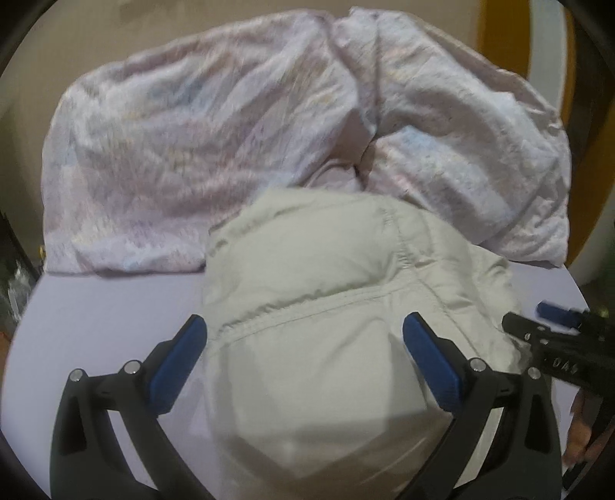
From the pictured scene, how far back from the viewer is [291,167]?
0.809 feet

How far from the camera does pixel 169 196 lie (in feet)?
0.769

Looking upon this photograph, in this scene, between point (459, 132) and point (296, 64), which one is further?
point (459, 132)

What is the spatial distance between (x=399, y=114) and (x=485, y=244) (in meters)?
0.261

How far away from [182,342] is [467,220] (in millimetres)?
354

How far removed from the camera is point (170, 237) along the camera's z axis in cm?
25.5

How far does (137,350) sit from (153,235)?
0.141 metres

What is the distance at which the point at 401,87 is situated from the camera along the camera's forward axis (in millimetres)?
230

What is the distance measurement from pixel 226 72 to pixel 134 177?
0.163 m

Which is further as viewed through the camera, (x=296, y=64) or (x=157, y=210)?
(x=157, y=210)

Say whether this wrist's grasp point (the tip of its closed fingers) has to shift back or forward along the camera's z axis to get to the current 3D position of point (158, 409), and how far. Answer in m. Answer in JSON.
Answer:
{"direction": "back", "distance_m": 0.073}

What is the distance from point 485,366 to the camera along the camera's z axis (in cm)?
6.1

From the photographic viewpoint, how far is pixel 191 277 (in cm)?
26.7

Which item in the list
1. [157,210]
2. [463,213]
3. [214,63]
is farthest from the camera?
[463,213]

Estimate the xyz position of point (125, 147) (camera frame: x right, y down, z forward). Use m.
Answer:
(-0.213, -0.123, 0.199)

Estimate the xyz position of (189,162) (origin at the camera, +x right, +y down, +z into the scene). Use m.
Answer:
(-0.128, -0.097, 0.224)

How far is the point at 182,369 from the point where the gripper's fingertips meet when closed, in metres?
0.073

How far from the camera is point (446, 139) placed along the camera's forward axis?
259 mm

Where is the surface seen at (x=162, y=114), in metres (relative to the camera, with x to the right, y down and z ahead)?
(-0.163, -0.155, 0.198)

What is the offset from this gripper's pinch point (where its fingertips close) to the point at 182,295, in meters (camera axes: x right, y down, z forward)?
(-0.144, 0.016, 0.116)

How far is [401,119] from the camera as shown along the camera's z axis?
257mm

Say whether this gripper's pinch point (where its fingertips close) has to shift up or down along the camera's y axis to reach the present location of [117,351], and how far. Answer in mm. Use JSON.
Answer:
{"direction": "down", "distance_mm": 74}

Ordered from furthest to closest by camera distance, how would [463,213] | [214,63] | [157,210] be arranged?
[463,213]
[157,210]
[214,63]

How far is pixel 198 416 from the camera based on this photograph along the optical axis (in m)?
0.133

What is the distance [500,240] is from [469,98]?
243mm

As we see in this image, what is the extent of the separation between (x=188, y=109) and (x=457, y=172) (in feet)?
1.117

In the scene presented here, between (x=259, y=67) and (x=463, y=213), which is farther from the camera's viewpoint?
(x=463, y=213)
